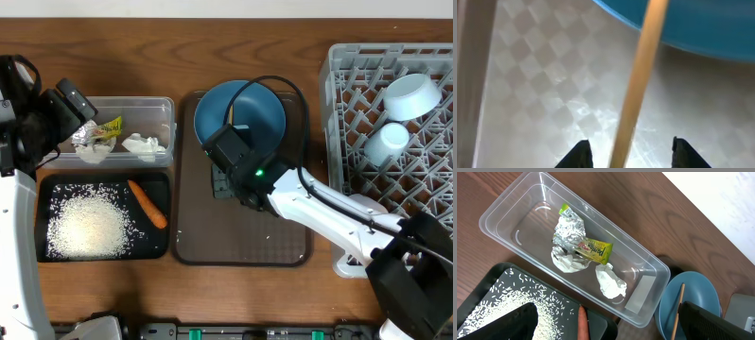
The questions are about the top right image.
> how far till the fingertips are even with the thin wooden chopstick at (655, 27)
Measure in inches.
0.8 inches
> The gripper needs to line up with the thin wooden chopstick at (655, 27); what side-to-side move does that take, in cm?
right by 1.0 centimetres
